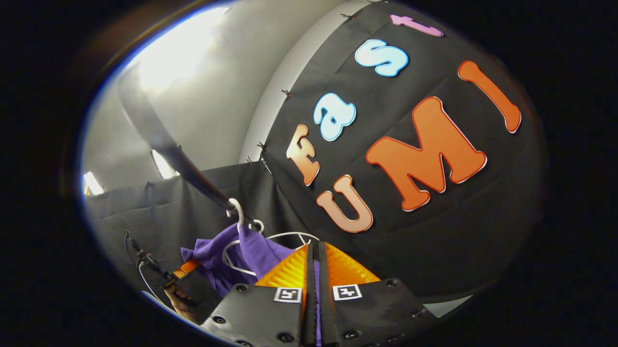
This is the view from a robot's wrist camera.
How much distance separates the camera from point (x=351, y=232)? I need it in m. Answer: 0.756 meters, roughly.
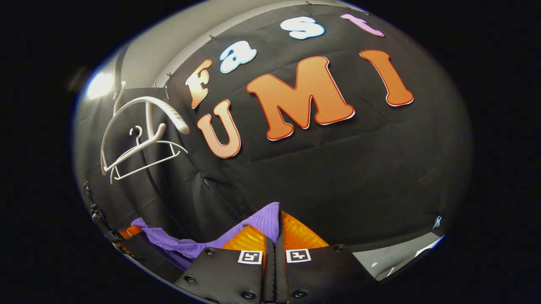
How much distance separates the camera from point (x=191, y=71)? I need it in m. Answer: 0.659 meters, roughly.
